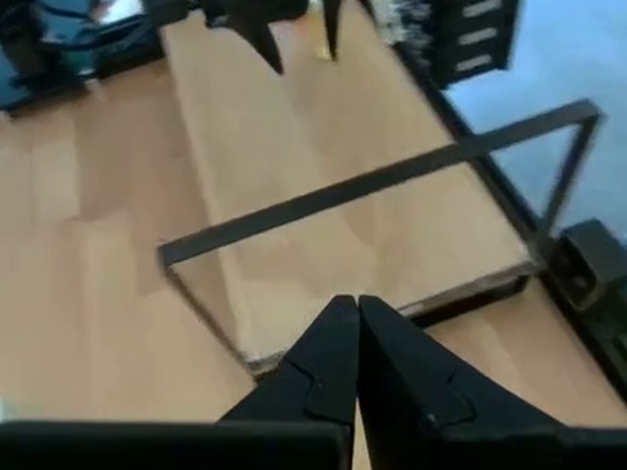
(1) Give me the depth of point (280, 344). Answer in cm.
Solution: The camera is 33.2 centimeters from point (280, 344).
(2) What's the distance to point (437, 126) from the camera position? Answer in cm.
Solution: About 41.7 centimeters from the camera.
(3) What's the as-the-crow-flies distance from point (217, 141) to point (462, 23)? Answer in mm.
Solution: The distance is about 415 millimeters.
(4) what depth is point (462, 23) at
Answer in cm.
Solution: Looks like 68.2 centimeters.
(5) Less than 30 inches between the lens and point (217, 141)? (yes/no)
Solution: Yes.
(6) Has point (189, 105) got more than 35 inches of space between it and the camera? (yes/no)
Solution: No.
